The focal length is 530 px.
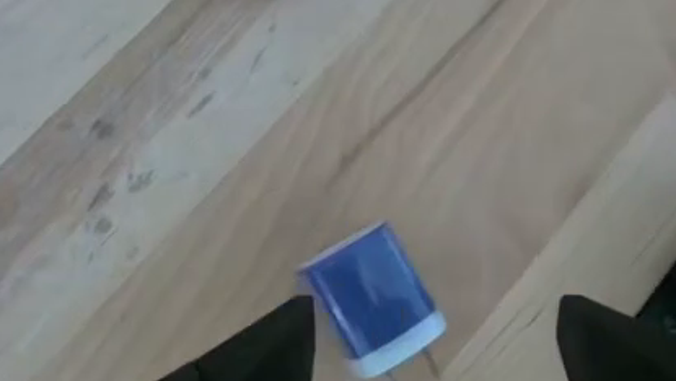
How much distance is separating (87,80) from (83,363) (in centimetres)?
8.0

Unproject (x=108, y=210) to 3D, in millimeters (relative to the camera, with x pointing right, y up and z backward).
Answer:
(-65, -6, -156)

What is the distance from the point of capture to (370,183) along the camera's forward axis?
0.167 meters

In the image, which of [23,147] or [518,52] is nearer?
[23,147]

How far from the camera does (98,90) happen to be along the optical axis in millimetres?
159

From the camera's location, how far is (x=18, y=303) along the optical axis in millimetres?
151

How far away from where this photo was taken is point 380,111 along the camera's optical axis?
169 millimetres

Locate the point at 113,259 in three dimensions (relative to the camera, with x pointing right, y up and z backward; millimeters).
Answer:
(-64, -20, -156)

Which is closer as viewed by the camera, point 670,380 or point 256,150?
point 670,380

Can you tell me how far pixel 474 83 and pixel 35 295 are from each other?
14.7 cm

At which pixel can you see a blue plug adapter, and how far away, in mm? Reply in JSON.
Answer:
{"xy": [372, 300], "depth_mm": 134}

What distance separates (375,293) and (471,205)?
55 mm

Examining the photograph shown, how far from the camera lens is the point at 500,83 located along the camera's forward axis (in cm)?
17.6

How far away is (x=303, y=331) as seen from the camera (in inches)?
3.66

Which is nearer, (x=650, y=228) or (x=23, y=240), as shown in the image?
(x=23, y=240)

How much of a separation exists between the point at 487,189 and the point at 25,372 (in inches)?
5.78

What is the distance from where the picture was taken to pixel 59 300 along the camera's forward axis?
15.3 centimetres

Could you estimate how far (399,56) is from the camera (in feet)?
0.564
